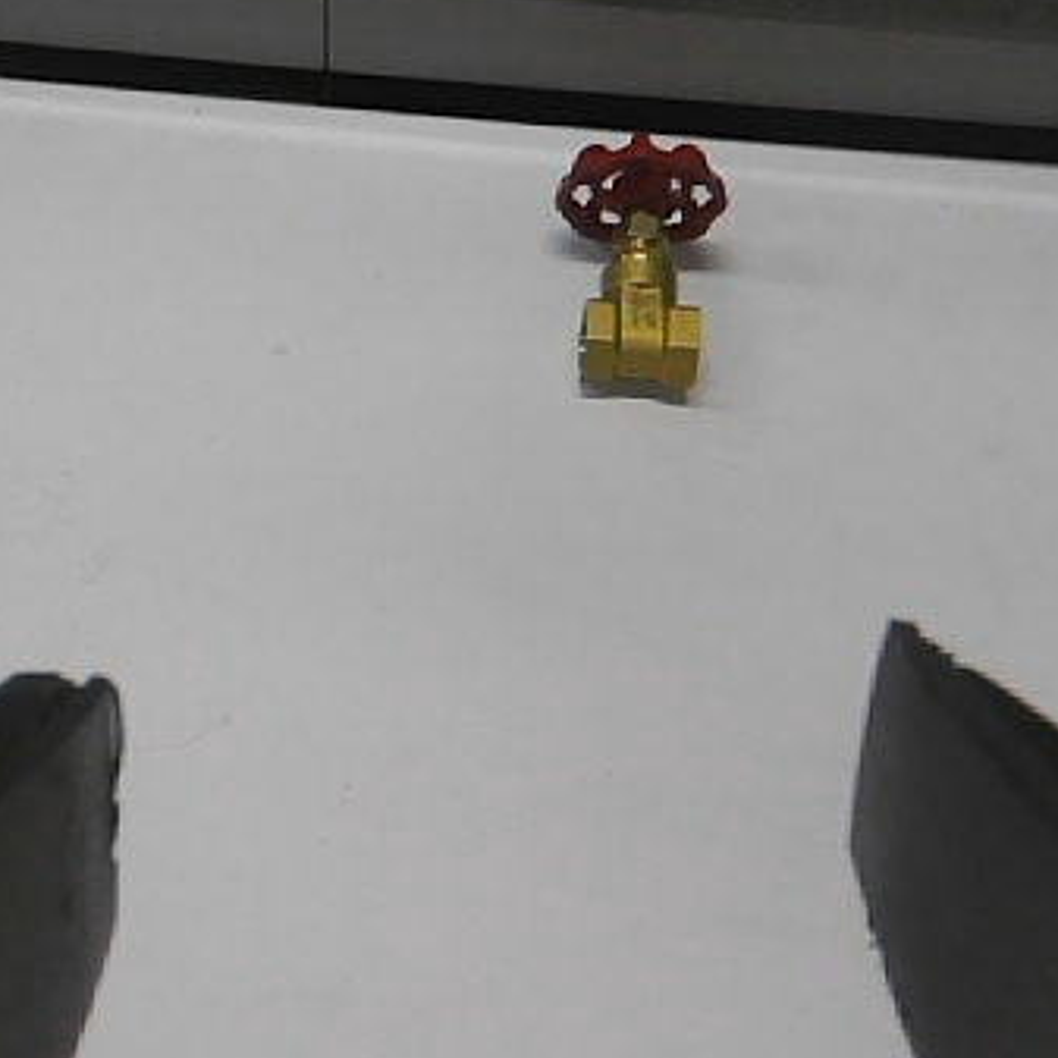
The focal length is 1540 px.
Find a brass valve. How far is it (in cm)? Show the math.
Location: (635, 196)
Edges: (610, 384), (651, 142)
Apparent span = √((651 - 610)² + (384 - 142)²) = 245 px
Actual span ≈ 7.3 cm
Distance = focal length · actual span / apparent span = 1540 · 7.3 / 245 = 45.9 cm
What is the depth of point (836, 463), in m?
0.44
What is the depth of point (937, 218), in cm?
51.5
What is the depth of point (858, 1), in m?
0.49
